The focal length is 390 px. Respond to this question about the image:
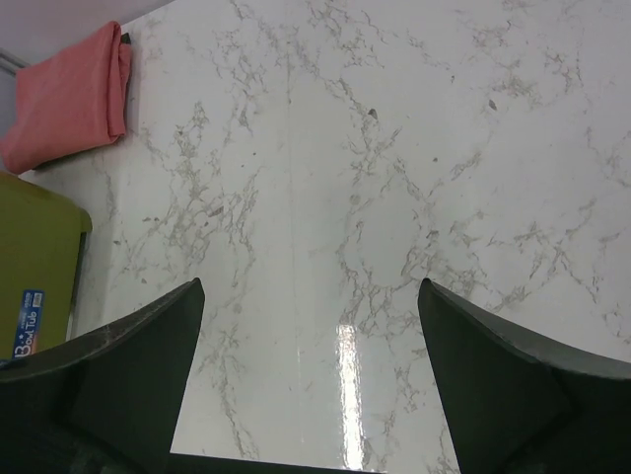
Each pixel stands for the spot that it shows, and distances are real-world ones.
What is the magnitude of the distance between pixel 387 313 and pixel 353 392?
0.088 meters

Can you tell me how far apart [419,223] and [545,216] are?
116mm

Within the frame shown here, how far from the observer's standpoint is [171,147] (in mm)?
582

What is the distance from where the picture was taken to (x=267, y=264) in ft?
1.540

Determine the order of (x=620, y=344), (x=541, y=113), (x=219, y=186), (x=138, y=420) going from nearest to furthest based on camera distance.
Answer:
(x=138, y=420) → (x=620, y=344) → (x=541, y=113) → (x=219, y=186)

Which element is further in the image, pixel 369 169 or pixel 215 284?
pixel 215 284

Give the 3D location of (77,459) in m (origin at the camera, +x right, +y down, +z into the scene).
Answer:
(-0.045, 0.042, 0.073)

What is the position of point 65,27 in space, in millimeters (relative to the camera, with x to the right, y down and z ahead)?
(-464, -394, 713)

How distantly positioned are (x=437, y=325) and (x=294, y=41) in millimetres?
506

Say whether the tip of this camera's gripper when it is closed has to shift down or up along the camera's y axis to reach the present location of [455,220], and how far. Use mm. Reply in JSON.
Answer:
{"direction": "up", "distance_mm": 38}

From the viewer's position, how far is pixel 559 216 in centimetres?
35.4

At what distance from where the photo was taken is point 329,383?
40.7 centimetres

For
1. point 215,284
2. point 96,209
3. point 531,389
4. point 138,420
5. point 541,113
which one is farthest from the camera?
point 96,209

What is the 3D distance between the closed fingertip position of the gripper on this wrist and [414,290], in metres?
0.267

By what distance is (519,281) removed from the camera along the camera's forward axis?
356mm

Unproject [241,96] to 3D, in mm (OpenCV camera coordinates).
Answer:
(-103, -202, 548)

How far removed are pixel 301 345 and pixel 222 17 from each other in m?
0.514

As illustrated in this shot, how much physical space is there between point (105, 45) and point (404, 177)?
538mm

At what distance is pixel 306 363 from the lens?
422 mm

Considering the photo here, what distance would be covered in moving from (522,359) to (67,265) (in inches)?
24.95

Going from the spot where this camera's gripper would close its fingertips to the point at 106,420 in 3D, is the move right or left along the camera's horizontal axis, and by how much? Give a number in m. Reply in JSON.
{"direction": "left", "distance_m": 0.043}

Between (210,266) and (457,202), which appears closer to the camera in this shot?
(457,202)

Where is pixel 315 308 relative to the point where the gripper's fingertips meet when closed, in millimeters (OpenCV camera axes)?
(5, 58, 282)

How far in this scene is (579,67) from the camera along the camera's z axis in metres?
0.376

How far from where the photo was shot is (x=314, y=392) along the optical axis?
41.1 centimetres

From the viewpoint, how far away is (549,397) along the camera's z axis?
0.068m

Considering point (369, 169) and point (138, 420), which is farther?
point (369, 169)
